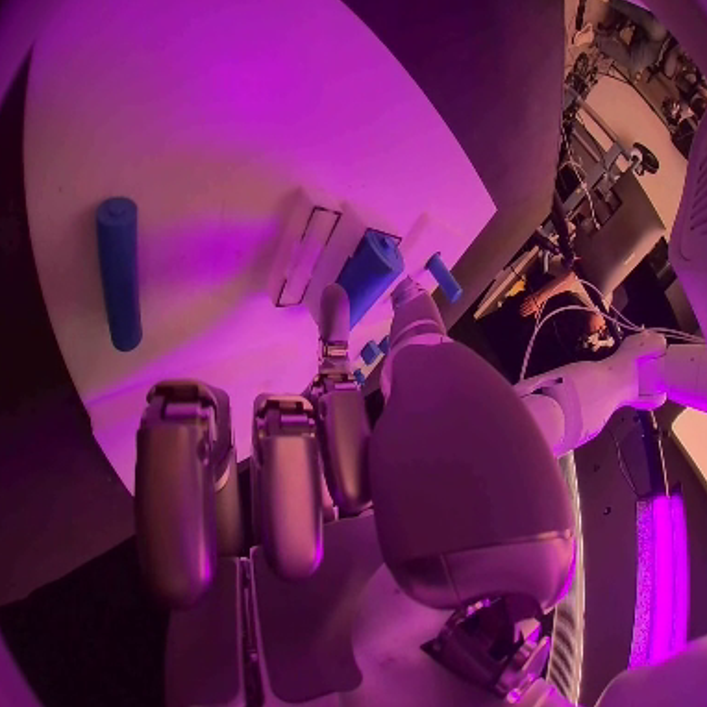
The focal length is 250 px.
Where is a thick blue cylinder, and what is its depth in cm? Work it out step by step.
Location: (378, 260)
Opposite edges: (348, 262), (382, 291)
Apparent size = sqrt((382 - 348)^2 + (291 - 262)^2) = 45 px
Real size ≈ 2.4 cm
Distance = focal length * real size / apparent size = 250 * 2.4 / 45 = 13.3 cm
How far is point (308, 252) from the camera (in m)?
0.123
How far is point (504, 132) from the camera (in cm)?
16.8
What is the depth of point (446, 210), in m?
0.206
